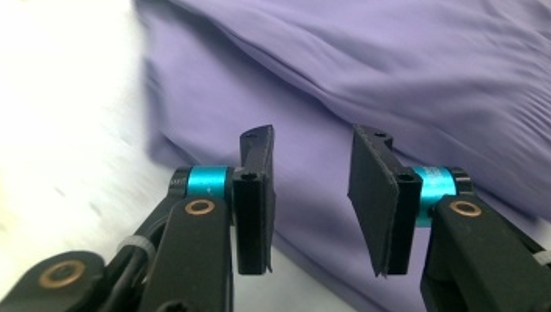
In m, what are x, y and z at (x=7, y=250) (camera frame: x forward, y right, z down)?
(0.106, -0.082, 0.029)

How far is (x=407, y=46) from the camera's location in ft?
0.54

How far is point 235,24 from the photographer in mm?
141

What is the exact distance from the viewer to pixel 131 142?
0.430ft

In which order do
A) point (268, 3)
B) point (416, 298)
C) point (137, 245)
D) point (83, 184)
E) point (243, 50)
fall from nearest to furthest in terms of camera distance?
point (137, 245) → point (416, 298) → point (83, 184) → point (243, 50) → point (268, 3)

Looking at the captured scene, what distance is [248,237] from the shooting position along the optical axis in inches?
3.09

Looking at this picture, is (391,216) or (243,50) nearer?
(391,216)

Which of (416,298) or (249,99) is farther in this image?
(249,99)

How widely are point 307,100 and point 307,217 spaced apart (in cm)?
5.1

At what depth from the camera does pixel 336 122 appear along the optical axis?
12.8 centimetres

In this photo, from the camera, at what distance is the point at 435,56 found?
0.536ft

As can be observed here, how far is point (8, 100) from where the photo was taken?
0.436 feet

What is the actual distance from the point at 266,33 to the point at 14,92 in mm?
103

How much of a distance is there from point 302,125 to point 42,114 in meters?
0.10

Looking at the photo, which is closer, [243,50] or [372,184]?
[372,184]

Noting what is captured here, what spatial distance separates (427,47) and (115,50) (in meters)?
0.15

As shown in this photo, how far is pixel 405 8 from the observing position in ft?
0.62

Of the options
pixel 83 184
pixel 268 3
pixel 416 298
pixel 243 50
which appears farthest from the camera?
pixel 268 3

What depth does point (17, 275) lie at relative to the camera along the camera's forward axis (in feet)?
0.34

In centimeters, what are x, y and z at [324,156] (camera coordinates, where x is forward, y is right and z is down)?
(11.5, 1.7, 0.0)

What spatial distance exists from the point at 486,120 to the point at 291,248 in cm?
9.4

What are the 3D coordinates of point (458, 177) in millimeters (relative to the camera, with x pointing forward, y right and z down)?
(79, 43, 5)

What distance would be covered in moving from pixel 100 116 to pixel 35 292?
3.74 inches
